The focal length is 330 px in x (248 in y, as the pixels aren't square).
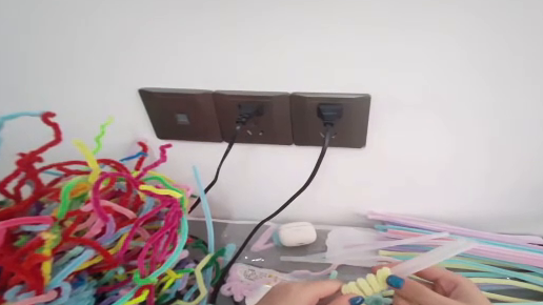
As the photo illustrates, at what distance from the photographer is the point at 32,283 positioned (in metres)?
0.27

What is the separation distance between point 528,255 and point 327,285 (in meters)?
0.24

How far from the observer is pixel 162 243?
1.097ft

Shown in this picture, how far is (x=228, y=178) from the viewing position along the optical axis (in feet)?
1.59

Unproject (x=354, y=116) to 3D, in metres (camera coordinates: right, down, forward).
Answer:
(0.089, -0.051, 0.344)

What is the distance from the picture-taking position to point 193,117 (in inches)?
15.56

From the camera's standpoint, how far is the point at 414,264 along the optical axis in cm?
27.5

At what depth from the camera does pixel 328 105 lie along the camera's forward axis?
13.59 inches

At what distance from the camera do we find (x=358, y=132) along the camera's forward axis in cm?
35.2

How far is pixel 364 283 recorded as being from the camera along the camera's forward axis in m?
0.28

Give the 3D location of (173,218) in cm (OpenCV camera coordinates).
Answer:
(-9.4, 8.6, 33.5)

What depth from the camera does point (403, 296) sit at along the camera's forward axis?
0.26 metres

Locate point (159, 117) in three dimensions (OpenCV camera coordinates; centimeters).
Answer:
(-12.7, -5.4, 40.5)
